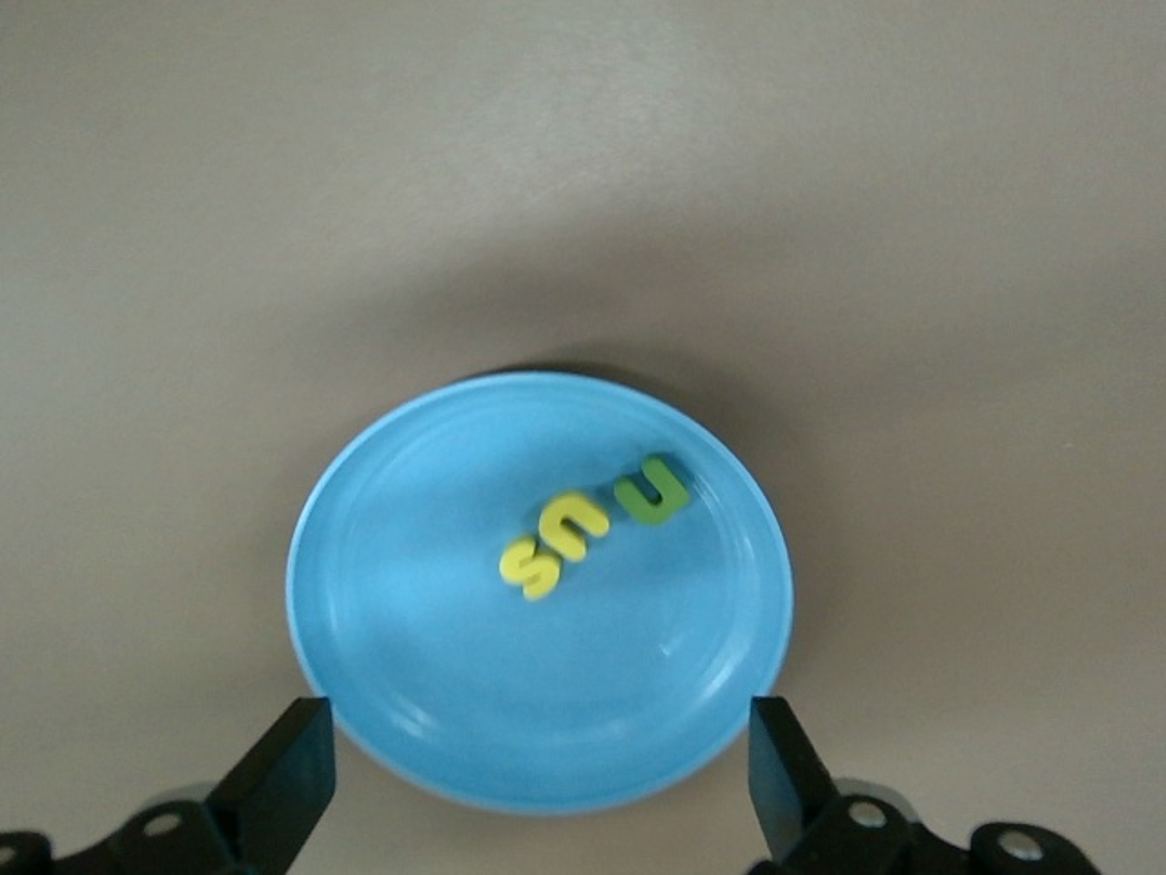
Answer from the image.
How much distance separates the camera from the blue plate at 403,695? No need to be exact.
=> 30 centimetres
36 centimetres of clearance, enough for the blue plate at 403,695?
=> Yes
